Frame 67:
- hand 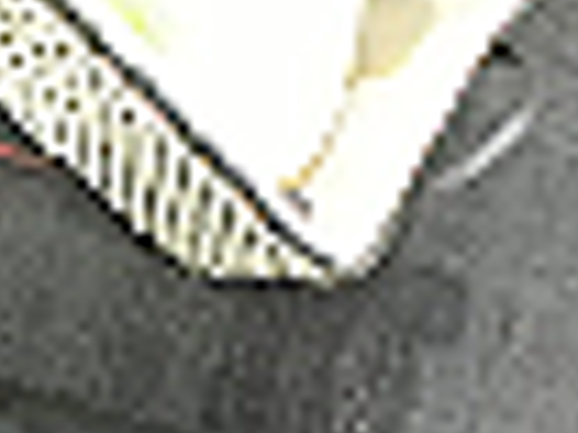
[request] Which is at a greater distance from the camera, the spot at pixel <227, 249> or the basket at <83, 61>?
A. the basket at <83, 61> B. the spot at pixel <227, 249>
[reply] B
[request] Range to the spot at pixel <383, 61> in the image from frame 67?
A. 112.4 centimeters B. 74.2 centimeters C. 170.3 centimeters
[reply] B
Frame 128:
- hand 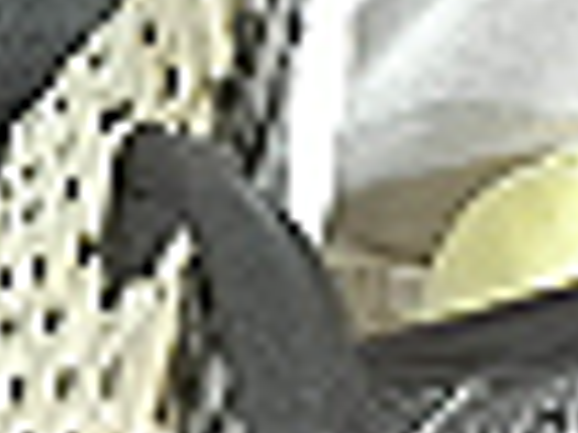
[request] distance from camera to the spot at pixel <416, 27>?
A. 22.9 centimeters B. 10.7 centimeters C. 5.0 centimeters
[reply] A
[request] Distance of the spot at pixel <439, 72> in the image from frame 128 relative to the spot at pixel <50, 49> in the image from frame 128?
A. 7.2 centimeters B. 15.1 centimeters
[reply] B
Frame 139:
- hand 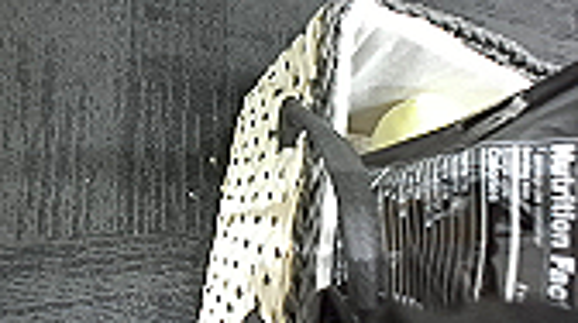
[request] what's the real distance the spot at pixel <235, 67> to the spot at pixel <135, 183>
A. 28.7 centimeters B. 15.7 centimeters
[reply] B
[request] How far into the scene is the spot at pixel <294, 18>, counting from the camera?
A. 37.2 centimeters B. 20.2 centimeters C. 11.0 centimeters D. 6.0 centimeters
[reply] A
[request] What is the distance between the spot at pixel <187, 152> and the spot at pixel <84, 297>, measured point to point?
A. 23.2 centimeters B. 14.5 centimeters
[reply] B
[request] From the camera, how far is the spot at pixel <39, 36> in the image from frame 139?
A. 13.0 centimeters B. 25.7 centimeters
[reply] B
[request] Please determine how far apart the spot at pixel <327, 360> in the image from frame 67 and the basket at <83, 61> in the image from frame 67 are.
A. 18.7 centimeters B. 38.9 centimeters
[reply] B
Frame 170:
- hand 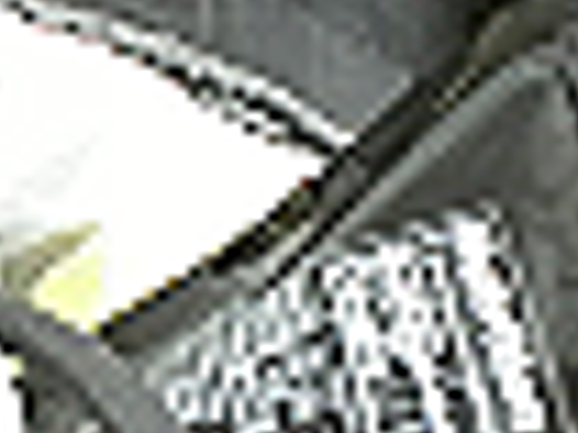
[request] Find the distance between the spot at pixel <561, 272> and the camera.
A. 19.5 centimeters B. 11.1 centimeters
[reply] A
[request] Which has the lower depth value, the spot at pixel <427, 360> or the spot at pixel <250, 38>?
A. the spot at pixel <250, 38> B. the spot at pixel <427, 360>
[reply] B
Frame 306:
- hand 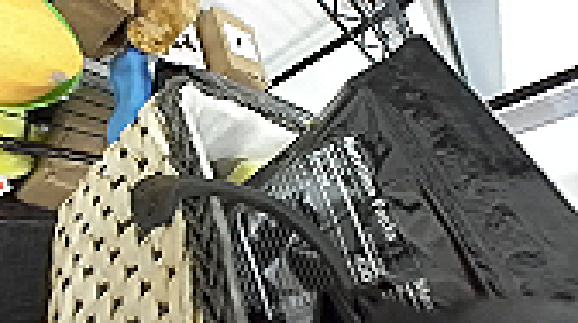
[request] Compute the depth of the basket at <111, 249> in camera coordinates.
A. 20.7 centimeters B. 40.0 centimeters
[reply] A
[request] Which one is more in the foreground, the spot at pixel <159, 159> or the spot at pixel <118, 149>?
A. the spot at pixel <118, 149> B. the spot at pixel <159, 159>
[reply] B
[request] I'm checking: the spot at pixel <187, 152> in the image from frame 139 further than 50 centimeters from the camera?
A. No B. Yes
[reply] A
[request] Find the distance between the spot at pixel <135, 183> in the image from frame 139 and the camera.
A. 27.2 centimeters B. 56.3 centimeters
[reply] A
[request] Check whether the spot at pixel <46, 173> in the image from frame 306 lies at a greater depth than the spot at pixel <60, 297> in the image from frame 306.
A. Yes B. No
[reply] A
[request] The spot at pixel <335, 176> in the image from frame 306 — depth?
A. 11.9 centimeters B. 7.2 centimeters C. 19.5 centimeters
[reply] C
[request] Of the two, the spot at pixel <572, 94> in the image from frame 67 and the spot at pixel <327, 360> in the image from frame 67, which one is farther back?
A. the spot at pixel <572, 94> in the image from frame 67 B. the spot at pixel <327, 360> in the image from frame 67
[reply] A
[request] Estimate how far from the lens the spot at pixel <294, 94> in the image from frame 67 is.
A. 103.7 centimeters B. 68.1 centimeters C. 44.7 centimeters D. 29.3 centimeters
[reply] B
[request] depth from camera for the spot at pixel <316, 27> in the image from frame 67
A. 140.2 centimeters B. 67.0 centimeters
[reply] B
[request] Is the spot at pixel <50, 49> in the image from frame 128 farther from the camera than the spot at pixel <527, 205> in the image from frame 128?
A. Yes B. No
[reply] A
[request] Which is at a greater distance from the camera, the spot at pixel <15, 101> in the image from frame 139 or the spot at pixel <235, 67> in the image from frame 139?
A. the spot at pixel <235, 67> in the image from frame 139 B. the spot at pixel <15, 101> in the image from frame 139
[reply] A
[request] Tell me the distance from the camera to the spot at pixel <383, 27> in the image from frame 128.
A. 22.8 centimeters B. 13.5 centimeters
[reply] A
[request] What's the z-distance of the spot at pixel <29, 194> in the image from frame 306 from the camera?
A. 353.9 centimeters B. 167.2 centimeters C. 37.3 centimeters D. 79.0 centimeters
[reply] C
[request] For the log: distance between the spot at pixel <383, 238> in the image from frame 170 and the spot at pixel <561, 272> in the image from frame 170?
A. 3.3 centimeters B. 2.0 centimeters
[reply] A
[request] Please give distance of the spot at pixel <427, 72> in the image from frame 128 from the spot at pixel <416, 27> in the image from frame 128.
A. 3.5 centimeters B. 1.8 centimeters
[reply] B
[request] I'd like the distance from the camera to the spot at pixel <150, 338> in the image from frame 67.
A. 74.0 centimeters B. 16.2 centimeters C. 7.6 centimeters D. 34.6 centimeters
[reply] A
